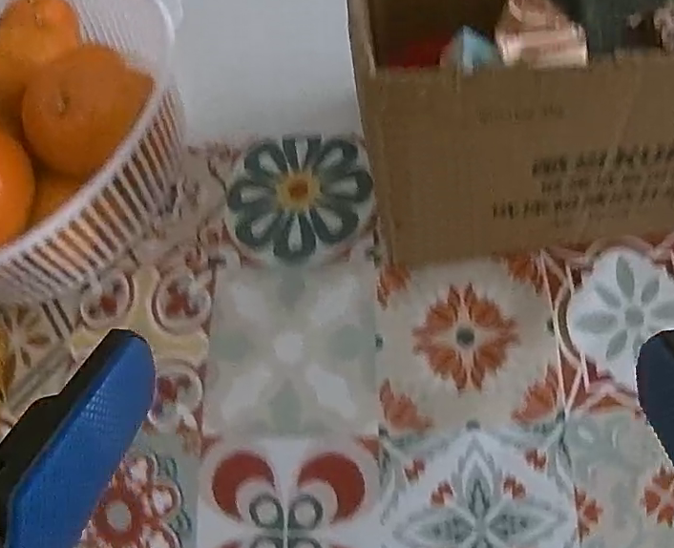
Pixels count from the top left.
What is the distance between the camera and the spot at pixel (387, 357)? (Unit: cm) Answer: 30.6 cm.
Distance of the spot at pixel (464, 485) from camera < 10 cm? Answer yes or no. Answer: No.
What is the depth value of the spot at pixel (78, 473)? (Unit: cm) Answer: 8.8 cm.
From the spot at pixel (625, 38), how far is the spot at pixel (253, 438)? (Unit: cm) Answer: 29.1 cm.
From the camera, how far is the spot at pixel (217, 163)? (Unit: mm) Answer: 381 mm.
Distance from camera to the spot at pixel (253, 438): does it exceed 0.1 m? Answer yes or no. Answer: Yes.
